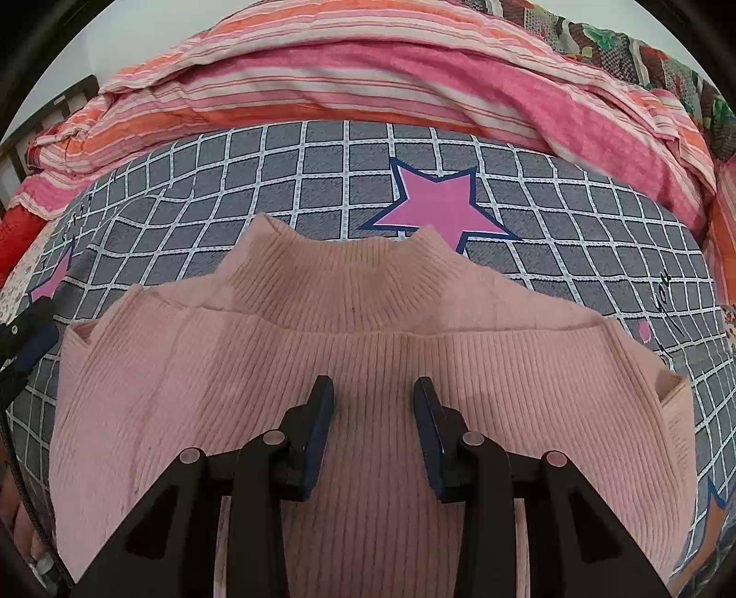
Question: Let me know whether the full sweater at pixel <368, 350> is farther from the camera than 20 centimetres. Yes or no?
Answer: no

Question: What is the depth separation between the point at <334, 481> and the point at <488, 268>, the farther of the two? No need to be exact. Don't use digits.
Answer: seven centimetres

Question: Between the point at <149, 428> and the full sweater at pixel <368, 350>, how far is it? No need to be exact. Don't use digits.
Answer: twelve centimetres

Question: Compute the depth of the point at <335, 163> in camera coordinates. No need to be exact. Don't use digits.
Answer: twenty-three centimetres

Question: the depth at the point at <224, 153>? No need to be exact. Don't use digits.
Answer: twenty-four centimetres

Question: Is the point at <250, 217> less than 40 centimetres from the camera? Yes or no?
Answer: yes

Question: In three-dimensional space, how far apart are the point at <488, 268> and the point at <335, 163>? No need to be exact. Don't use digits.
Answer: seventeen centimetres

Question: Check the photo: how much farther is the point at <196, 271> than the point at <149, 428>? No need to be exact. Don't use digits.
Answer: eight centimetres

